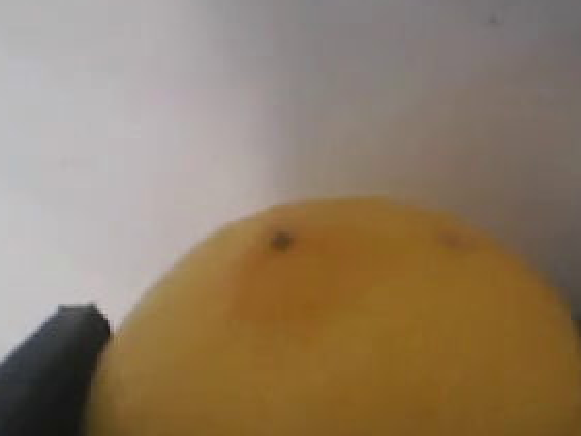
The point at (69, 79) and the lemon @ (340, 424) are 7.8 cm apart.
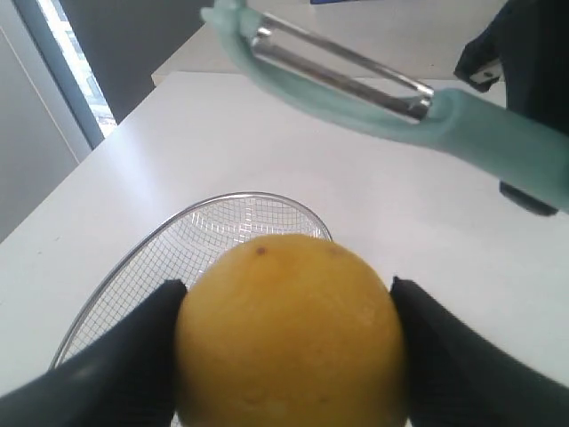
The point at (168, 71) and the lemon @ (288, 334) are 88.0 cm apart.
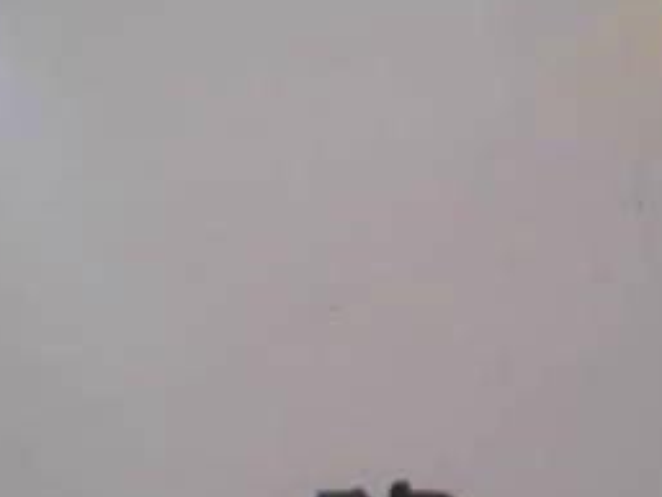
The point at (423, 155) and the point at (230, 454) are 11.6 cm apart.
